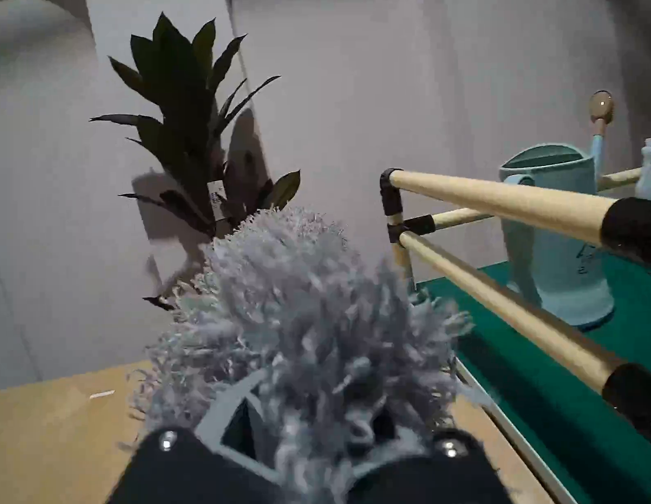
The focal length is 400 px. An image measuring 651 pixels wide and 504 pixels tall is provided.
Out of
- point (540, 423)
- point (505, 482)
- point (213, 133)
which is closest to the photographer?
point (505, 482)

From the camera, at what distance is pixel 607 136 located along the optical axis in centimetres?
177.4

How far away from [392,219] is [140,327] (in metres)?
1.43

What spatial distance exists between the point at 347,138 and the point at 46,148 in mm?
1247

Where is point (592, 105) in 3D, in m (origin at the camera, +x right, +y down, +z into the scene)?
(0.450, -0.247, 0.618)

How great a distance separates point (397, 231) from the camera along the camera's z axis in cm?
67.7

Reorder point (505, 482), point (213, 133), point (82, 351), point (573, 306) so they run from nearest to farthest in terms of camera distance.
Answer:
point (505, 482), point (573, 306), point (213, 133), point (82, 351)

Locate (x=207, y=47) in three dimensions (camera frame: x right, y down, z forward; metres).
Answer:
(-0.338, -0.587, 1.090)

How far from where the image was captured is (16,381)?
5.181 feet

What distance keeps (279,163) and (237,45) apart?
55.2 cm

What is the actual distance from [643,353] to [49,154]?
192.1 centimetres

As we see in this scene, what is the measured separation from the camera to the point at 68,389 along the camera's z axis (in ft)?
2.20

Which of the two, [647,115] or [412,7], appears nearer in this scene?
[412,7]

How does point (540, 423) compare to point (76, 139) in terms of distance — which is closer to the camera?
point (540, 423)

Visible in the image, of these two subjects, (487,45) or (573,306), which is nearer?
(573,306)

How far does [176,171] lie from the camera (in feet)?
3.93

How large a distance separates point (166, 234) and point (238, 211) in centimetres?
32.2

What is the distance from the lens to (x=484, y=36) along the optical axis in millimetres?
1444

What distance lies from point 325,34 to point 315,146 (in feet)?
1.48

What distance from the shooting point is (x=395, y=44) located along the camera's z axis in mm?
1587

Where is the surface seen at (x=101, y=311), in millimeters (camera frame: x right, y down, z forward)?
(-978, 260, 1662)

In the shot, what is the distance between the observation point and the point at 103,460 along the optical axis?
0.46m

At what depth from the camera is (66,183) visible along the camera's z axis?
5.039ft
